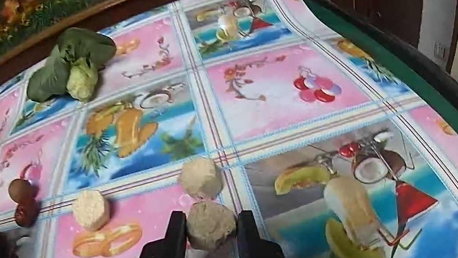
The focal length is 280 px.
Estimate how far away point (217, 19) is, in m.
0.344
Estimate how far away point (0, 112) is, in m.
0.363
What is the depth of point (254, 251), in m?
0.086
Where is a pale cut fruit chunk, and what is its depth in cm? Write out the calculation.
Pixel: (211, 224)
Endpoints: (211, 200), (211, 250)
Size in the image = 250 − 200 = 50 px
Actual size ≈ 2.3 cm
Depth = focal length × actual size / size in the image = 280 × 2.3 / 50 = 12.9 cm
